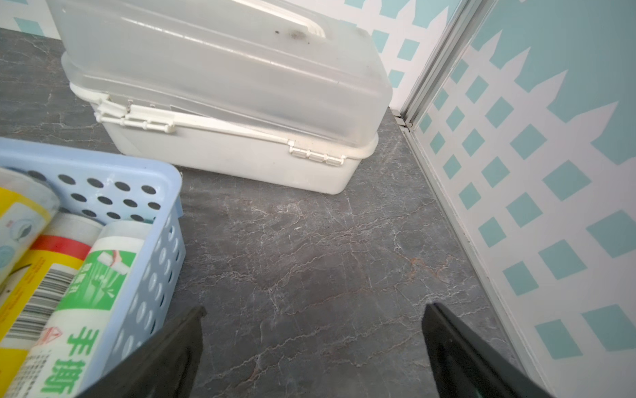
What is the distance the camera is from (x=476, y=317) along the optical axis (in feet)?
0.769

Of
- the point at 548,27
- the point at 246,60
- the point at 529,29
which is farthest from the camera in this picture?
the point at 529,29

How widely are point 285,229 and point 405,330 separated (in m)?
0.137

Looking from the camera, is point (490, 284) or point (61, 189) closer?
point (61, 189)

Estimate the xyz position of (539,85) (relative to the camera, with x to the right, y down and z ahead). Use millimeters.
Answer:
(263, -126, 277)

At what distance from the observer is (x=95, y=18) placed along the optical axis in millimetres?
148

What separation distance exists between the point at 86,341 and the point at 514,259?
398 millimetres

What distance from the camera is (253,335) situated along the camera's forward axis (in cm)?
17.0

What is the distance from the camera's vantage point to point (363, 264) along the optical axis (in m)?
0.231

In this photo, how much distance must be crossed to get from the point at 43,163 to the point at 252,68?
0.139 metres

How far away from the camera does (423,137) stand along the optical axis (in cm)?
45.7

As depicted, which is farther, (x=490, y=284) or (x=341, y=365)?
(x=490, y=284)

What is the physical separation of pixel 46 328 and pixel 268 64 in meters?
0.192

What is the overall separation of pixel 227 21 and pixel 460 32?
39.7 centimetres

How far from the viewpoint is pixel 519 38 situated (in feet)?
0.993

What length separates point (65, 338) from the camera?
107mm

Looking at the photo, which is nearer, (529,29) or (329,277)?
(329,277)

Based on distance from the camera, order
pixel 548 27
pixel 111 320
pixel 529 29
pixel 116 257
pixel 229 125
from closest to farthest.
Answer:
pixel 111 320
pixel 116 257
pixel 229 125
pixel 548 27
pixel 529 29

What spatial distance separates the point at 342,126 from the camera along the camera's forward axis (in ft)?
0.666

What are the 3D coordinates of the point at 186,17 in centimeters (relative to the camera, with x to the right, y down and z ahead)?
(-9.6, -12.3, 16.0)

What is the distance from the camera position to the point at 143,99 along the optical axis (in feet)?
0.600

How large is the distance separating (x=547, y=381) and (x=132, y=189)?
1.363ft

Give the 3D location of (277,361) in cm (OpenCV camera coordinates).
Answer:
(-2.9, 10.8, 16.5)
